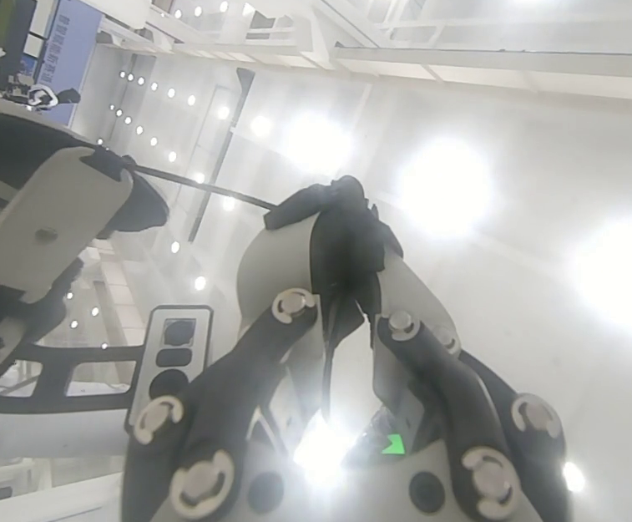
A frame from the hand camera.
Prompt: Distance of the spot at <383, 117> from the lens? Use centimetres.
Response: Approximately 765.4 cm

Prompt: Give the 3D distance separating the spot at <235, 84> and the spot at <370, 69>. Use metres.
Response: Approximately 3.377 m

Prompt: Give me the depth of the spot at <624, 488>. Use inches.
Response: Approximately 184.8 in

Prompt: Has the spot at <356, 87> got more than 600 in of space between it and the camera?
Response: No

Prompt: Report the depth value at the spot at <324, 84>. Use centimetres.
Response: Approximately 815.2 cm

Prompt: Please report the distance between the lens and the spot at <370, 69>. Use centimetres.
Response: Approximately 738.5 cm

